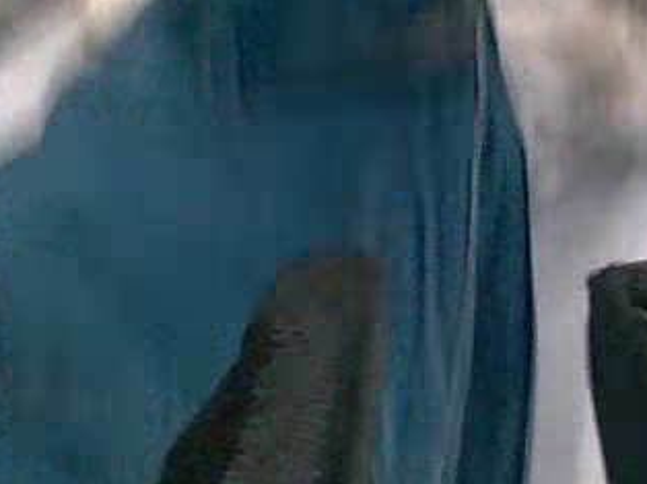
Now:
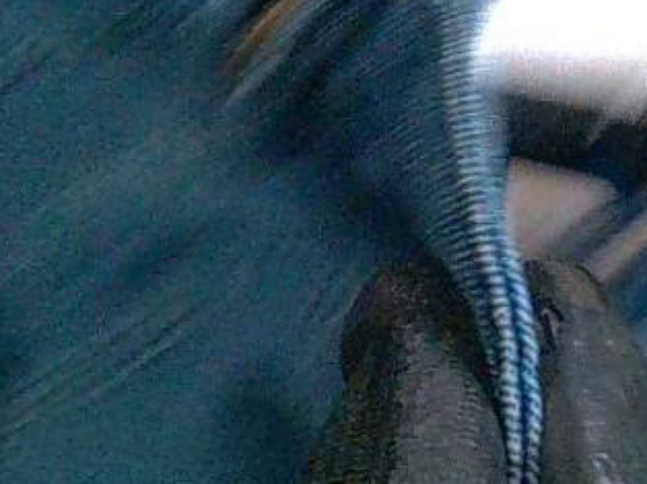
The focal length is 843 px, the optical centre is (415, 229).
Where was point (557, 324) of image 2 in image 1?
on the gripper
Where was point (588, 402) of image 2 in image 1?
on the gripper
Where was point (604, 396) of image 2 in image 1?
on the gripper
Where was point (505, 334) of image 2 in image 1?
moved
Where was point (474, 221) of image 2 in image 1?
moved
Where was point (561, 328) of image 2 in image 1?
on the gripper
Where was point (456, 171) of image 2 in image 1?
moved
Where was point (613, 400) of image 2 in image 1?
on the gripper
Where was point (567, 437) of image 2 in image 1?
on the gripper
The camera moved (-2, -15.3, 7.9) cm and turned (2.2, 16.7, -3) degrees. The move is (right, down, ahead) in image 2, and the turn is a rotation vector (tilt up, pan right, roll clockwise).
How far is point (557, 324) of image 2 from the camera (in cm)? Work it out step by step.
Same point in image 1: it moves with the camera, so can't triangulate
Depth: about 7.4 cm
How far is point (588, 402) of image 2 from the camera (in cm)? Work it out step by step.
Same point in image 1: it moves with the camera, so can't triangulate
Depth: about 6.5 cm
